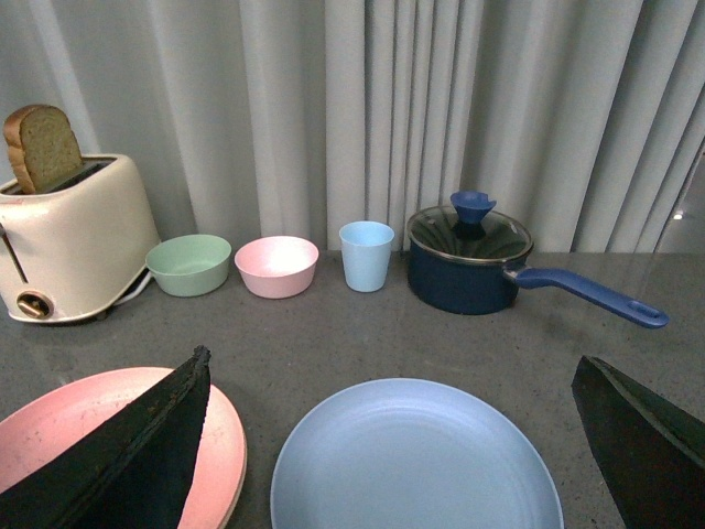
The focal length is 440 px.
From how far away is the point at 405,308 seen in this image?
1.936 feet

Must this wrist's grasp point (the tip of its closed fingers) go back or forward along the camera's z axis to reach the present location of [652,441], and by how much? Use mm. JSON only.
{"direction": "back", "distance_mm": 23}

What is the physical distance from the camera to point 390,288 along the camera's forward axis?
2.061ft

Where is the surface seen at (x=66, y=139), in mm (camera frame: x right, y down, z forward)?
(-377, -172, 573)

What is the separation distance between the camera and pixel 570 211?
68.5 cm

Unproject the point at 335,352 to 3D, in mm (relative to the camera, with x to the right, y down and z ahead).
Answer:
(-20, 96, 513)

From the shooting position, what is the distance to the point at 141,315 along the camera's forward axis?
22.26 inches

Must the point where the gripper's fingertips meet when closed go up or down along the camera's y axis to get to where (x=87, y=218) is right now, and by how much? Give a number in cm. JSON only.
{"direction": "up", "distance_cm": 8.3}

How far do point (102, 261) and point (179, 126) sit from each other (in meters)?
0.213

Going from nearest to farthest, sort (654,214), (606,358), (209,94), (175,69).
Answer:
(606,358), (175,69), (209,94), (654,214)

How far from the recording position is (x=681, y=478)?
0.236 feet

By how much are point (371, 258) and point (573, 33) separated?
1.326 feet

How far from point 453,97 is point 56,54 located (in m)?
0.521

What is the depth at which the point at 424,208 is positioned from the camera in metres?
0.683

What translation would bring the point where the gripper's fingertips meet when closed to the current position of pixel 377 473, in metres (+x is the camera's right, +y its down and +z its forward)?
(0.013, 0.151, 0.273)

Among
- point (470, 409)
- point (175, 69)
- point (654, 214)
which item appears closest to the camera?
point (470, 409)

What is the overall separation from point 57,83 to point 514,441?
702mm

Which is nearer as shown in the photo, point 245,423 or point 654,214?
point 245,423

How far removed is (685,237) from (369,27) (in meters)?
0.608

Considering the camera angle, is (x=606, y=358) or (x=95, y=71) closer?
(x=606, y=358)

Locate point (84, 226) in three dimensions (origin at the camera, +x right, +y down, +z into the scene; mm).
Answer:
(-313, -51, 507)

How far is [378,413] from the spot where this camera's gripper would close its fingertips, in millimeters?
341

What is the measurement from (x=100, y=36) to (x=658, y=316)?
0.738 meters

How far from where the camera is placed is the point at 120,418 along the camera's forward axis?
2.98 inches

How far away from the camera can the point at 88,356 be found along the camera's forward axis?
502mm

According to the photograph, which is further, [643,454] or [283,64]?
[283,64]

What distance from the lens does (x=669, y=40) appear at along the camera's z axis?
54.6 cm
